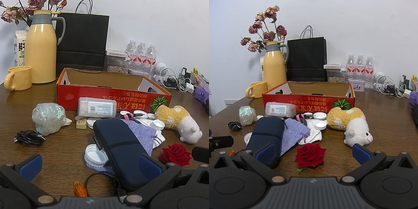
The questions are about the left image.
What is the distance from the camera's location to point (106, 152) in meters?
0.218

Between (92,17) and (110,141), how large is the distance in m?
0.632

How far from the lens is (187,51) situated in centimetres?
87.8

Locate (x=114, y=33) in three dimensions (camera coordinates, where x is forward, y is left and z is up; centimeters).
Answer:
(78.7, -6.4, 39.9)

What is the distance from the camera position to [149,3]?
72.6 cm

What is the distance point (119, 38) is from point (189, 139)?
679 mm

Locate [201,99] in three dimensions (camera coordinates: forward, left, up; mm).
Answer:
(693, -524, 41)

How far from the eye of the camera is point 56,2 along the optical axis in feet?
1.720

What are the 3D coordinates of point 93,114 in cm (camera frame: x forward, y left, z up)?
(32.7, 2.5, -2.1)

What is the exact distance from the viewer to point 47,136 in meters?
0.280

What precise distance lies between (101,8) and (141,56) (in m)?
0.347

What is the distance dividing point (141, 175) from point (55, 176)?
0.410 feet

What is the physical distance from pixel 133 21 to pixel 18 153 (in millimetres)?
845

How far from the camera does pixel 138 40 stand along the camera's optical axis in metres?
0.819

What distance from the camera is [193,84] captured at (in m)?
0.928

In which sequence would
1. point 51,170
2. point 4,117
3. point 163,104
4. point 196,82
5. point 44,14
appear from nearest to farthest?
point 51,170
point 4,117
point 163,104
point 44,14
point 196,82

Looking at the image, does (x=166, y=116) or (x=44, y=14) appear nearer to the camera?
(x=166, y=116)

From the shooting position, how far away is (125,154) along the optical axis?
21.1cm

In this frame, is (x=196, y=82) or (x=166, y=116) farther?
(x=196, y=82)

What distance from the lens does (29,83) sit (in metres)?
0.513

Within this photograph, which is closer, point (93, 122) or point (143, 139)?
point (143, 139)

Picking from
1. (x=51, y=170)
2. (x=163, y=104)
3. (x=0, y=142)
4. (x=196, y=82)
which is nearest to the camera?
(x=51, y=170)

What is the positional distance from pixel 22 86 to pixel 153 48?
0.724m
